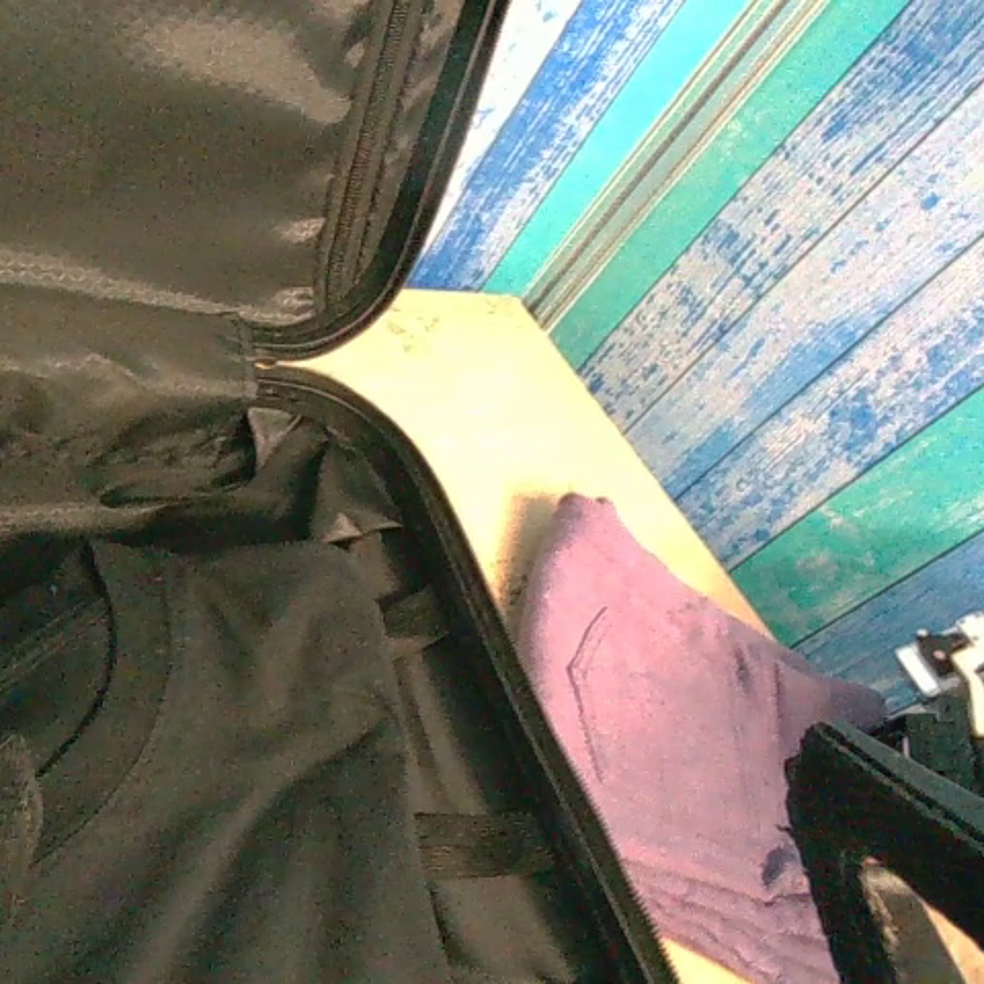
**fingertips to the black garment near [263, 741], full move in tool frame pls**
5.3cm left, 13.6cm down, 14.4cm forward

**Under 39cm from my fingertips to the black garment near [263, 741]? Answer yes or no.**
yes

